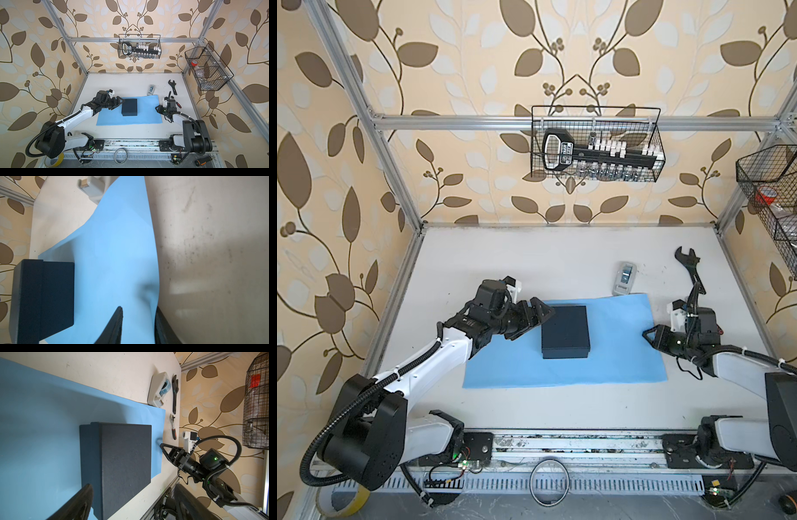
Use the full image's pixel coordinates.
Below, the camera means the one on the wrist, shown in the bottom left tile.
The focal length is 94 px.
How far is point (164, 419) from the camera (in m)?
0.46
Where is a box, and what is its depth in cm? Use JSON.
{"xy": [125, 453], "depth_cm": 15.7}
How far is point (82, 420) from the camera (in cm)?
17.2
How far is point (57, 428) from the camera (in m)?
0.14
